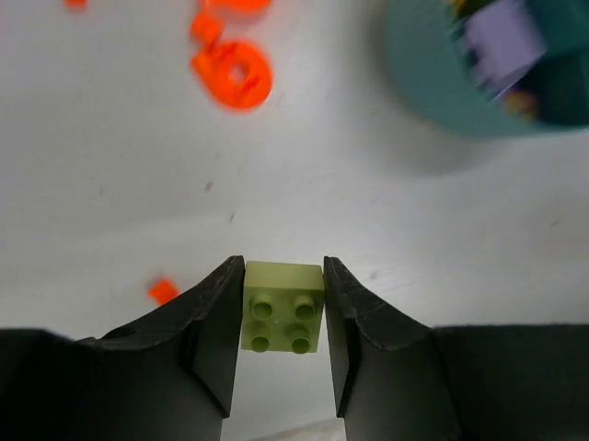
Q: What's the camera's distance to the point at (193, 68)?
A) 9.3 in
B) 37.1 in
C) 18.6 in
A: A
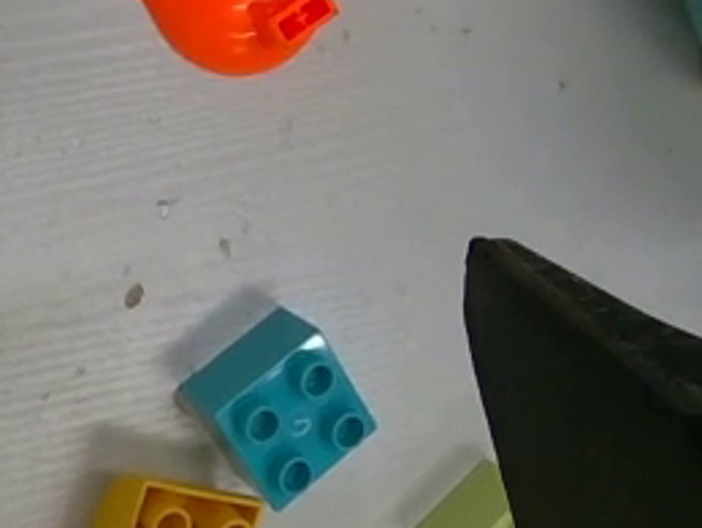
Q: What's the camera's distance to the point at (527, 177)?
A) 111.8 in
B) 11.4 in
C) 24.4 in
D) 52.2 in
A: B
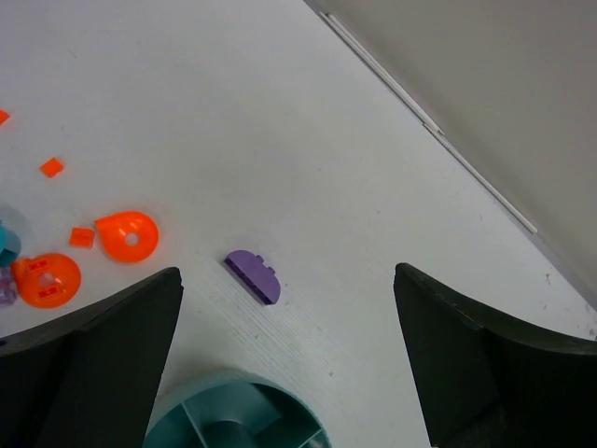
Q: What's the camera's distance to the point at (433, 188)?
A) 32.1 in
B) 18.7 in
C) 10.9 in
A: B
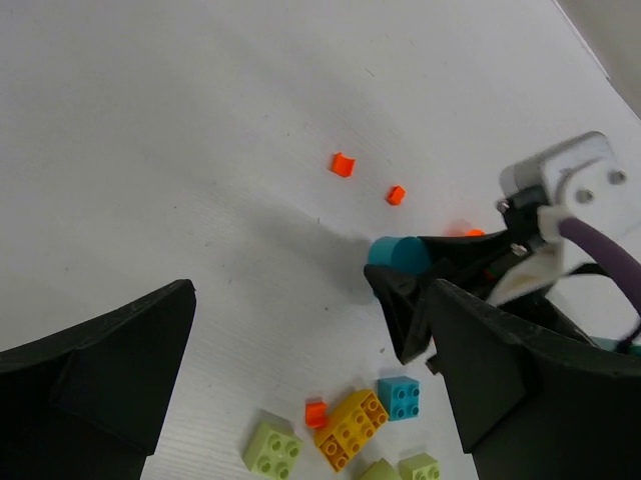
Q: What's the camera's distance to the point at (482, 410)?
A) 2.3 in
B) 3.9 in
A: B
